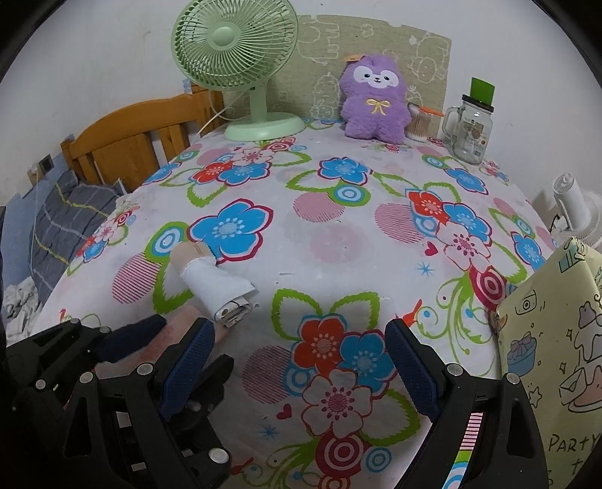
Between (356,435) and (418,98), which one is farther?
(418,98)

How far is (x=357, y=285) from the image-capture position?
0.171 m

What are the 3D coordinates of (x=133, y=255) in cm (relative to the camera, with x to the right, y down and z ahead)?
(-17.5, -0.3, 19.9)

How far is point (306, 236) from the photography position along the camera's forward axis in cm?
20.8

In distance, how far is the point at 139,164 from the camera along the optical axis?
25.27 inches

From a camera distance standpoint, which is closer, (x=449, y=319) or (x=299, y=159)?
(x=449, y=319)

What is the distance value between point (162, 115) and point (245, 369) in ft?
2.345

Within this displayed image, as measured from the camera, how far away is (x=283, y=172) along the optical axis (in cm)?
29.6

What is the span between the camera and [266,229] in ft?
0.708

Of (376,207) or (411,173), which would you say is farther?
(411,173)

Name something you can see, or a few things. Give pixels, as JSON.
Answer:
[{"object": "packet", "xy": [177, 335]}]

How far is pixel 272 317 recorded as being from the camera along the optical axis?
15.5cm

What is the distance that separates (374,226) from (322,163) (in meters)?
0.146

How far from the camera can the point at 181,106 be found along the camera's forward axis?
476mm

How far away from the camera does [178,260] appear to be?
0.177 meters

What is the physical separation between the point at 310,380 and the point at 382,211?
0.596 feet

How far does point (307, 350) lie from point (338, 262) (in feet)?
0.256

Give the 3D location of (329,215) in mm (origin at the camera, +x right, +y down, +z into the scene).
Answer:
(30, -42, 228)
